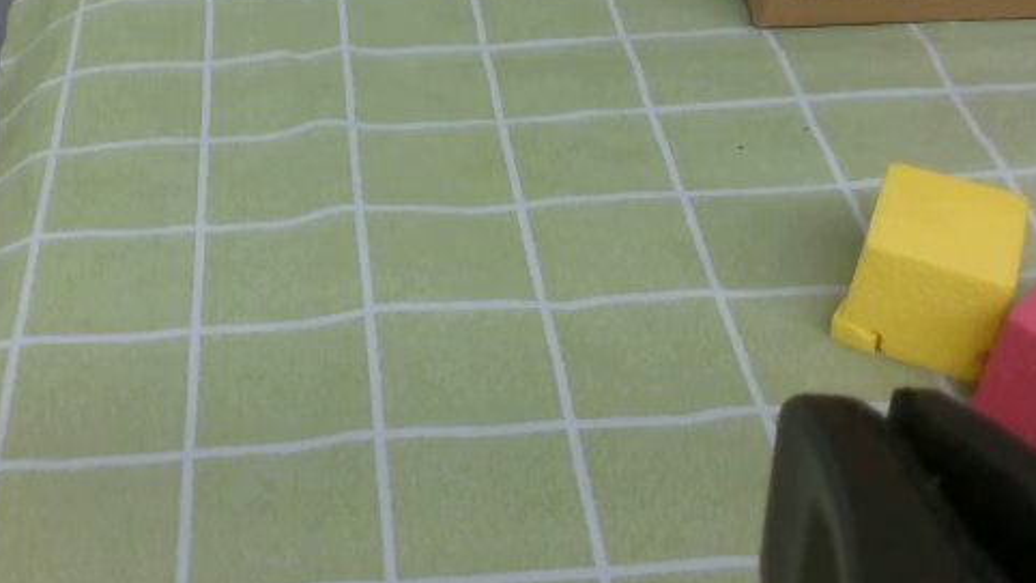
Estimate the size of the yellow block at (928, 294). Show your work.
True size: about 5.1 cm
Edges: (906, 361), (966, 182)
Apparent size = sqrt((966 - 906)^2 + (361 - 182)^2) = 189 px
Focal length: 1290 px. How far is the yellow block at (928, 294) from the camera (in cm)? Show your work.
Distance = focal length * true size / apparent size = 1290 * 5.1 / 189 = 34.8 cm
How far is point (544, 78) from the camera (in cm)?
45.2
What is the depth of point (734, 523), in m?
0.32
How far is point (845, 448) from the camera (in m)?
0.10
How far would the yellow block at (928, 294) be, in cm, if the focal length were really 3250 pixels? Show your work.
Distance = focal length * true size / apparent size = 3250 * 5.1 / 189 = 87.7 cm
